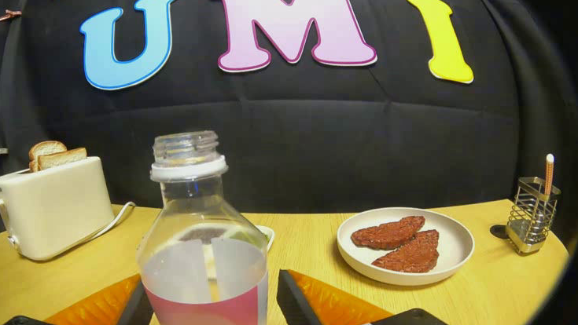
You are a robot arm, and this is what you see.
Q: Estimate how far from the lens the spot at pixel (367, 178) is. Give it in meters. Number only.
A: 0.527
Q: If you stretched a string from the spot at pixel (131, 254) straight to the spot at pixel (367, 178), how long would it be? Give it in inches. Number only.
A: 18.5
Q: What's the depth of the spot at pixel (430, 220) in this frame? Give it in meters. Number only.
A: 0.371
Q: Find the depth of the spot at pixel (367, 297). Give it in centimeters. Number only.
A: 24.1
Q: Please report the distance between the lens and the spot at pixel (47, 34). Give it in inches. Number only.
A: 19.0
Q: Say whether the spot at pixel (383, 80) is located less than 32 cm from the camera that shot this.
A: No.
